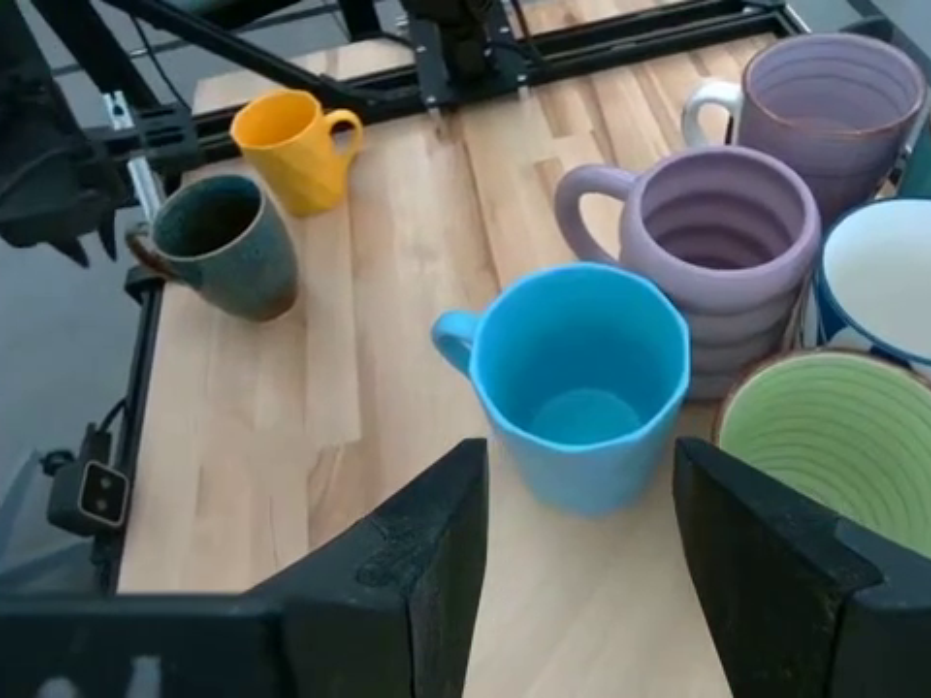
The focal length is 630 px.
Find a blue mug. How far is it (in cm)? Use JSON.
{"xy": [582, 396], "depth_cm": 33.3}
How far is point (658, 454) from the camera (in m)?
0.277
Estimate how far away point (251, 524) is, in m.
0.486
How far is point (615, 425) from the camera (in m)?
0.330
